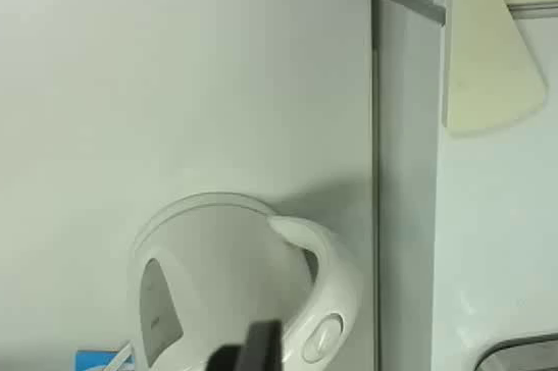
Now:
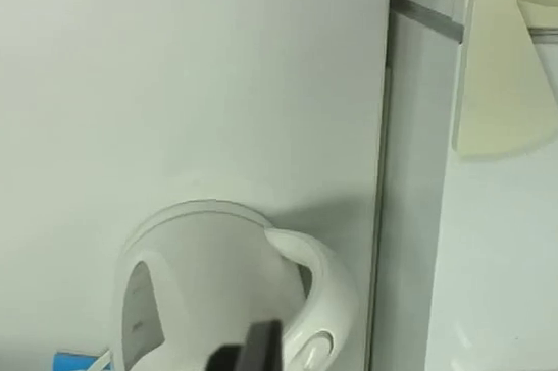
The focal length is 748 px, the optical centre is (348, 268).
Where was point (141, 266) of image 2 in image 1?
[152, 263]
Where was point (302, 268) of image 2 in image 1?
[307, 253]
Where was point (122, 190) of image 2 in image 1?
[127, 190]
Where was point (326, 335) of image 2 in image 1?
[336, 317]
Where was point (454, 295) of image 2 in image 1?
[455, 266]
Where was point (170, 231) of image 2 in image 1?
[177, 226]
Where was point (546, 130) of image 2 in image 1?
[532, 102]
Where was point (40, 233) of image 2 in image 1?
[51, 238]
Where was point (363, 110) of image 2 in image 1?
[353, 93]
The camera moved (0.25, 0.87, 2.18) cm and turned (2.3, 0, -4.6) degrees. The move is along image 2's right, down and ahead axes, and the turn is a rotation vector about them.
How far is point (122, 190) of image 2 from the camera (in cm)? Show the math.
Match in image 1: (127, 190)
Lens distortion: small
Corrected for the turn = (127, 190) rotated by (-2.3, 0, 4.6) degrees = (134, 203)
Parallax in y = 203 - 190 = 13 px
Pixels from centre = 203 - 268 = -65 px
Depth = (focal length · move down - pixels from centre · move ahead) / parallax = (748 · 0.87 - (-65) · 2.18) / 13 = (650.76 - (-141.7)) / 13 = 792.46 / 13 = 61.0 cm
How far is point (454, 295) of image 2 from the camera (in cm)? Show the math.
Match in image 1: (455, 266)
Lens distortion: small
Corrected for the turn = (455, 266) rotated by (-2.3, 0, 4.6) degrees = (454, 305)
Parallax in y = 305 - 295 = 10 px
Pixels from centre = 305 - 268 = 37 px
Depth = (focal length · move down - pixels from centre · move ahead) / parallax = (748 · 0.87 - 37 · 2.18) / 10 = (650.76 - 80.66) / 10 = 570.1 / 10 = 57.0 cm
